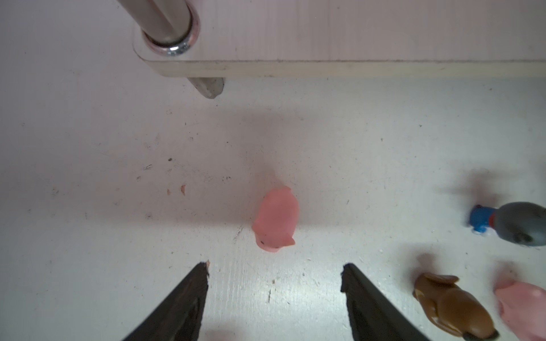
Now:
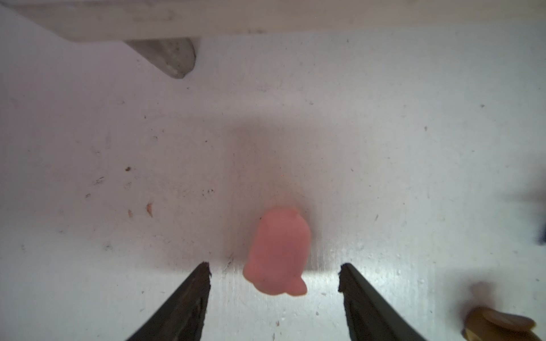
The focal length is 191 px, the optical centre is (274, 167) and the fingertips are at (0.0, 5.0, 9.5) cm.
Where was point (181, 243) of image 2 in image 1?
[204, 216]
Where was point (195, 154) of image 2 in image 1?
[219, 151]
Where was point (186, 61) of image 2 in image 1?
[218, 88]
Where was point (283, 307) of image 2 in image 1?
[278, 267]
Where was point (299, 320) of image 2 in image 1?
[289, 279]
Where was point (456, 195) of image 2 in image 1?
[405, 187]
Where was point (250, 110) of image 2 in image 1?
[259, 121]
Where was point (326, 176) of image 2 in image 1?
[312, 170]
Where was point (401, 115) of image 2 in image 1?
[364, 129]
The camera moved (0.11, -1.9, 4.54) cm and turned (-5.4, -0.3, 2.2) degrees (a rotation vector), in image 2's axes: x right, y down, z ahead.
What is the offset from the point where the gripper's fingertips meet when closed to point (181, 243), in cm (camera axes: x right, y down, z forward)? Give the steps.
Match in image 1: (204, 216)
Lens distortion: small
Corrected for the turn = (204, 216) rotated by (5.4, 0.3, -2.2) degrees = (208, 200)
Parallax in y = 200 - 243 = -43 px
Pixels from centre = 200 - 167 = 33 px
Depth = (focal length × move down - pixels from centre × move ahead) / parallax = (191 × (-1.9) - 33 × 4.54) / (-43) = (-362.9 - 149.82) / (-43) = -512.72 / (-43) = 11.9 cm
Right of the camera ≈ -5.7 cm
Down from the camera ≈ 4.5 cm
From the fingertips = (right, down, depth) - fingertips = (-5.7, 4.5, 11.9) - (0.0, 5.0, 9.5) = (-5.7, -0.5, 2.4) cm
Between the fingers? no
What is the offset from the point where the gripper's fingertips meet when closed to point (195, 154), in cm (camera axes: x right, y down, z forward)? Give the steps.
Match in image 1: (219, 151)
Lens distortion: small
Corrected for the turn = (219, 151) rotated by (5.4, 0.3, -2.2) degrees = (219, 135)
Parallax in x = 219 - 195 = 24 px
Pixels from centre = 219 - 274 = -55 px
Depth = (focal length × move right - pixels from centre × move ahead) / parallax = (191 × 0.11 - (-55) × 4.54) / 24 = (21.01 - (-249.7)) / 24 = 270.71 / 24 = 11.3 cm
Right of the camera = (x - centre x) × depth / focal length = (195 - 274) × 11.3 / 191 = -4.7 cm
Down from the camera = (y - centre y) × depth / focal length = (154 - 167) × 11.3 / 191 = -0.8 cm
From the fingertips = (right, down, depth) - fingertips = (-4.7, -0.8, 11.3) - (0.0, 5.0, 9.5) = (-4.7, -5.8, 1.8) cm
Between the fingers? no
